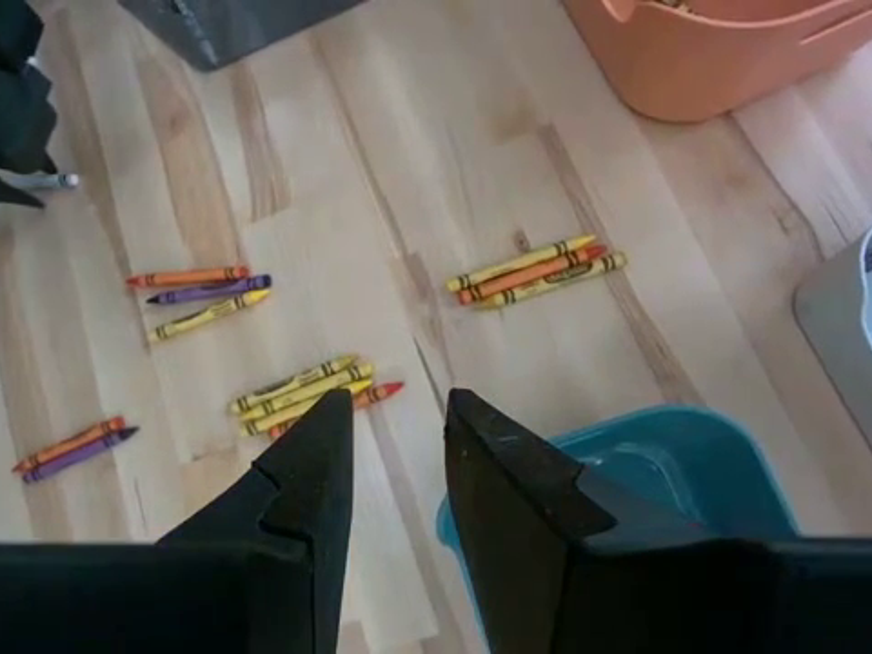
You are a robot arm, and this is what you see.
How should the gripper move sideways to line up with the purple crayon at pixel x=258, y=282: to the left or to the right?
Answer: left
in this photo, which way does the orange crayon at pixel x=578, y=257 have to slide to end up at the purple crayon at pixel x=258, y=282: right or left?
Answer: left
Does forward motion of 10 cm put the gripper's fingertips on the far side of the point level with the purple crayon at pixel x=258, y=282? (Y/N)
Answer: N
